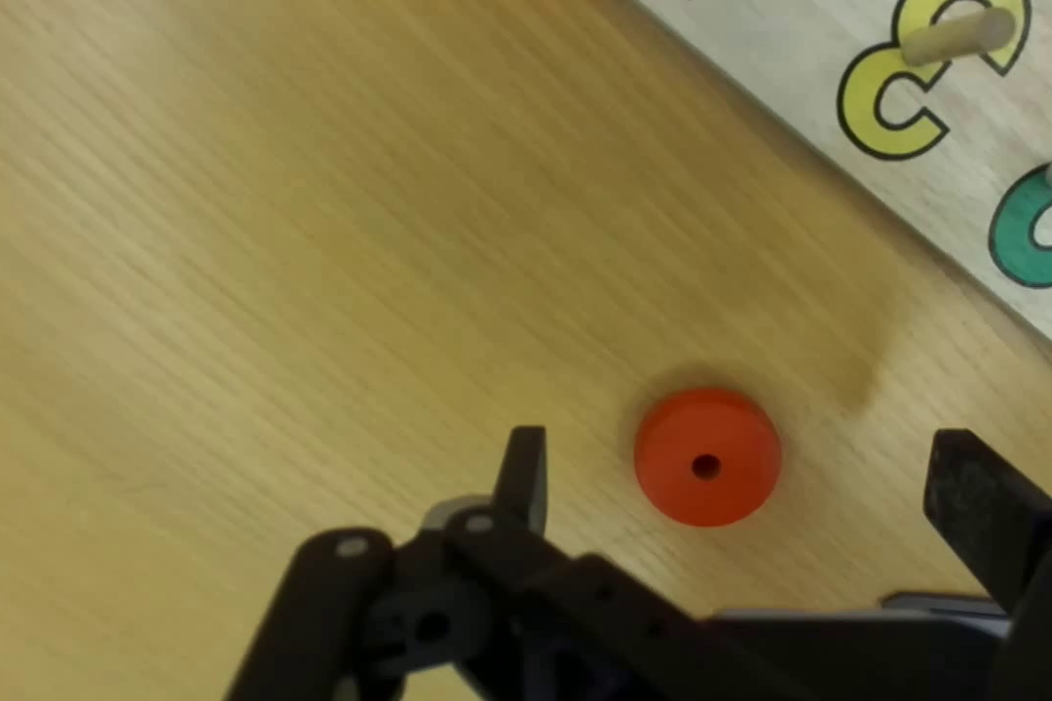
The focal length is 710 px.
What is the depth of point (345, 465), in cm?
19.2
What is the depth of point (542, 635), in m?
0.092
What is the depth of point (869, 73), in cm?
14.4
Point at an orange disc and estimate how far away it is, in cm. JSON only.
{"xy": [707, 439], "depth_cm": 17.6}
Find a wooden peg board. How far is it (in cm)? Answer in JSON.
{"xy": [946, 132], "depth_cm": 14.8}
